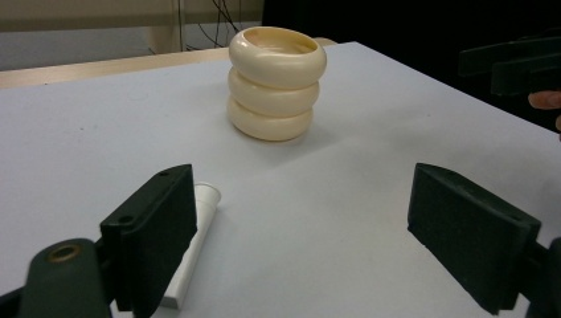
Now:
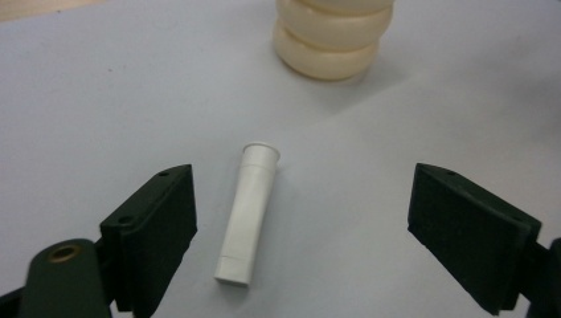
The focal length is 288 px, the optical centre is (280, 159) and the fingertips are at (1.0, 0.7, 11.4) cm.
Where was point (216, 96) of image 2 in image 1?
[173, 151]
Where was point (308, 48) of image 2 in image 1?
[256, 116]
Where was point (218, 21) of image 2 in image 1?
[184, 96]
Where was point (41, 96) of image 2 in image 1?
[13, 146]
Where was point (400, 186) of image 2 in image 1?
[330, 222]
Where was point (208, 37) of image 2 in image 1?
[173, 107]
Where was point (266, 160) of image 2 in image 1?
[208, 198]
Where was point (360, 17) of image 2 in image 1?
[294, 91]
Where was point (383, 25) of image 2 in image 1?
[313, 97]
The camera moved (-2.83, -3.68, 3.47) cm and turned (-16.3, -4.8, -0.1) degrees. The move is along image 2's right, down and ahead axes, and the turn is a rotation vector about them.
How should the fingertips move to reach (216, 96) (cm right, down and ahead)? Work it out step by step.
In image 1: (173, 151)
Lens distortion: small
Corrected for the turn = (173, 151) rotated by (16.3, 4.8, 0.1) degrees = (195, 67)
Parallax in y = 67 - 96 = -29 px
Pixels from centre = 67 - 159 = -92 px
Depth = (focal length * move down - pixels from centre * move ahead) / parallax = (288 * (-3.68) - (-92) * 3.47) / (-29) = (-1059.84 - (-319.24)) / (-29) = -740.6 / (-29) = 25.5 cm
Right of the camera = (x - centre x) * depth / focal length = (216 - 280) * 25.5 / 288 = -5.7 cm
Down from the camera = (y - centre y) * depth / focal length = (96 - 159) * 25.5 / 288 = -5.6 cm
Offset = (right, down, depth) - fingertips = (-5.7, -5.6, 25.5) - (1.0, 0.7, 11.4) = (-6.7, -6.3, 14.1) cm
Would the fingertips close on that exact spot? no
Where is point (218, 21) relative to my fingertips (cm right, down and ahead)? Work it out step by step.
In image 1: (184, 96)
Lens distortion: small
Corrected for the turn = (184, 96) rotated by (16.3, 4.8, 0.1) degrees = (201, 5)
Parallax in x = 201 - 218 = -17 px
Pixels from centre = 201 - 280 = -79 px
Depth = (focal length * move right - pixels from centre * move ahead) / parallax = (288 * (-2.83) - (-79) * 3.47) / (-17) = (-815.04 - (-274.13)) / (-17) = -540.91 / (-17) = 31.8 cm
Right of the camera = (x - centre x) * depth / focal length = (218 - 280) * 31.8 / 288 = -6.8 cm
Down from the camera = (y - centre y) * depth / focal length = (21 - 159) * 31.8 / 288 = -15.2 cm
Offset = (right, down, depth) - fingertips = (-6.8, -15.2, 31.8) - (1.0, 0.7, 11.4) = (-7.8, -15.9, 20.4) cm
Would the fingertips close on that exact spot? no
